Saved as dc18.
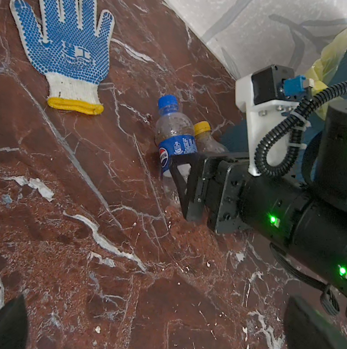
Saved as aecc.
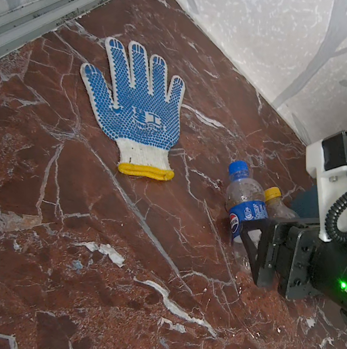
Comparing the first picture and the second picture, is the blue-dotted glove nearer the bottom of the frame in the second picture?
yes
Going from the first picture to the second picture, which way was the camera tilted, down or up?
up
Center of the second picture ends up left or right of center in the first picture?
left
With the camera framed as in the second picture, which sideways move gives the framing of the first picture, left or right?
right
